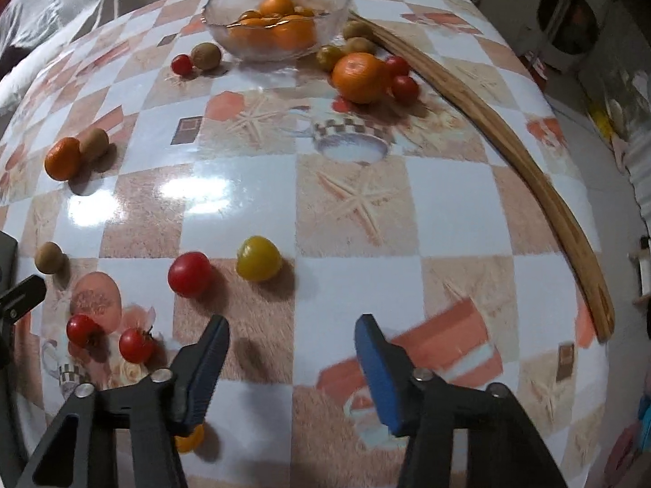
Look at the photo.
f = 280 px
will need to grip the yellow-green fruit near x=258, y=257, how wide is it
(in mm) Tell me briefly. My estimate is 21 millimeters.
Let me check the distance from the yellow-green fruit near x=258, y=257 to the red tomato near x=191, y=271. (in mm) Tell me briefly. Just about 34 millimeters.
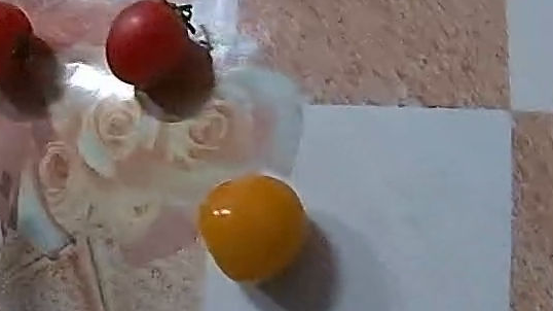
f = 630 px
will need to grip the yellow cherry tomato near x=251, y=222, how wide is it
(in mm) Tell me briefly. My estimate is 21 millimeters.
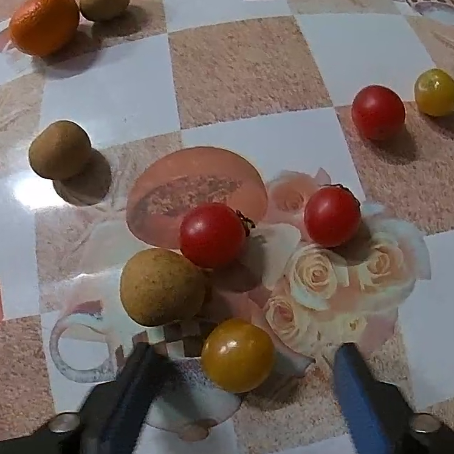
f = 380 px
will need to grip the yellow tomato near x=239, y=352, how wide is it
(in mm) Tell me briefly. My estimate is 21 millimeters.
